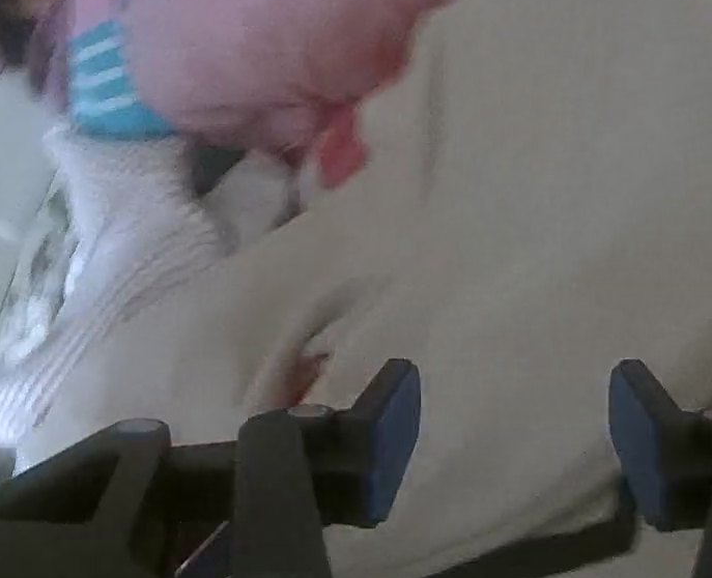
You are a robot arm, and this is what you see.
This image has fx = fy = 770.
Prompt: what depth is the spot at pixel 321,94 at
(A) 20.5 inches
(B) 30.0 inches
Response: (A)

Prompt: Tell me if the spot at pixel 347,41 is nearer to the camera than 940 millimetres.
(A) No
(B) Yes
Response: (B)

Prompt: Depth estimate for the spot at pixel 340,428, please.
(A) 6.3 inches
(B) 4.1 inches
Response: (B)

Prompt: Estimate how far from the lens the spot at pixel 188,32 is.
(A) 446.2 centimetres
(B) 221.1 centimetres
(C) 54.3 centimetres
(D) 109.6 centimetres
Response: (C)

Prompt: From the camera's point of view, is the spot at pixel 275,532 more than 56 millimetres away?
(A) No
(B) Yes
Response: (B)

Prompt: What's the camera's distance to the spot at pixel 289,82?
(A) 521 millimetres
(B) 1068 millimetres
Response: (A)

